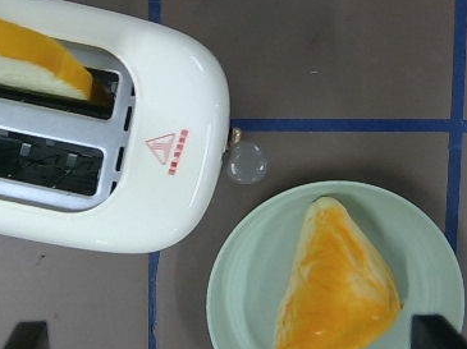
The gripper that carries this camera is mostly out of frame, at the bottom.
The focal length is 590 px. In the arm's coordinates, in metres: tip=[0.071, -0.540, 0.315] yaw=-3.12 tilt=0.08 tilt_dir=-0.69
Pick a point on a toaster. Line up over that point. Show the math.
Toaster: pixel (115, 174)
Going straight down, the gripper lands at: (223, 172)
Gap right in the picture ≈ -0.058 m
Gap up in the picture ≈ 0.022 m
Picture right, in the arm's axes = (cos(yaw), sin(yaw)) = (cos(-3.12), sin(-3.12)) = (-1.000, -0.022)
Picture up, in the arm's axes = (-sin(yaw), cos(yaw)) = (0.022, -1.000)
Move = gap right × picture right + gap up × picture up = -0.058 × (-1.000, -0.022) + 0.022 × (0.022, -1.000) = (0.058, -0.021) m
Goal = tip + move = (0.071, -0.540) + (0.058, -0.021) = (0.129, -0.561) m
Length of the move = √(0.058² + (-0.021)²) = 0.062 m
Lined up to begin with (within 0.02 m)? 0.062 ≥ 0.02, so no
